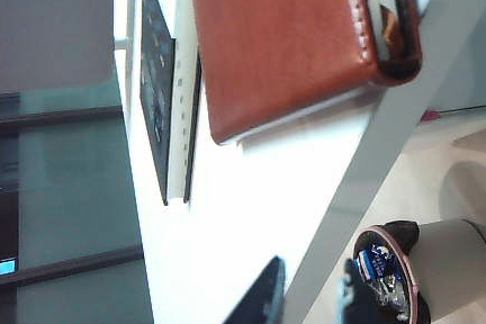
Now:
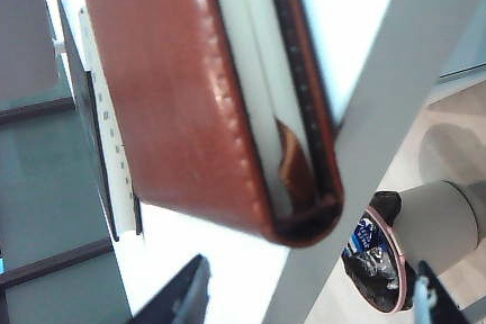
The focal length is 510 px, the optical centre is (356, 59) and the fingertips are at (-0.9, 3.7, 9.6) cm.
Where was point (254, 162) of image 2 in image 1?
[368, 20]
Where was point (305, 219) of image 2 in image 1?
[398, 65]
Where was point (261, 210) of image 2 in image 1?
[367, 52]
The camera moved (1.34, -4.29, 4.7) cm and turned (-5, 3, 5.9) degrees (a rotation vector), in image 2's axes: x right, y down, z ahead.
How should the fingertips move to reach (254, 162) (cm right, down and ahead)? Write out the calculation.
In image 1: (368, 20)
Lens distortion: small
Without the rotation = (368, 20) rotated by (5, -3, -5.9) degrees = (335, -25)
Shift in y = -25 - 162 = -187 px
Pixels from centre = -25 - 59 = -84 px
Depth = (focal length * move down - pixels from centre * move ahead) / shift = (510 * (-4.29) - (-84) * 4.7) / (-187) = (-2187.9 - (-394.8)) / (-187) = -1793.1 / (-187) = 9.6 cm
Right of the camera = (x - centre x) * depth / focal length = (254 - 356) * 9.6 / 510 = -1.9 cm
Down from the camera = (y - centre y) * depth / focal length = (162 - 59) * 9.6 / 510 = 1.9 cm
From the fingertips = (right, down, depth) - fingertips = (-1.9, 1.9, 9.6) - (-0.9, 3.7, 9.6) = (-1.0, -1.8, 0.0) cm
Between the fingers? maybe
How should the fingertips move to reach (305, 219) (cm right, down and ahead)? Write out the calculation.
In image 1: (398, 65)
Lens distortion: small
Without the rotation = (398, 65) rotated by (5, -3, -5.9) degrees = (369, 18)
Shift in y = 18 - 219 = -201 px
Pixels from centre = 18 - 59 = -41 px
Depth = (focal length * move down - pixels from centre * move ahead) / shift = (510 * (-4.29) - (-41) * 4.7) / (-201) = (-2187.9 - (-192.7)) / (-201) = -1995.2 / (-201) = 9.9 cm
Right of the camera = (x - centre x) * depth / focal length = (305 - 356) * 9.9 / 510 = -1.0 cm
Down from the camera = (y - centre y) * depth / focal length = (219 - 59) * 9.9 / 510 = 3.1 cm
From the fingertips = (right, down, depth) - fingertips = (-1.0, 3.1, 9.9) - (-0.9, 3.7, 9.6) = (-0.1, -0.6, 0.3) cm
Between the fingers? maybe
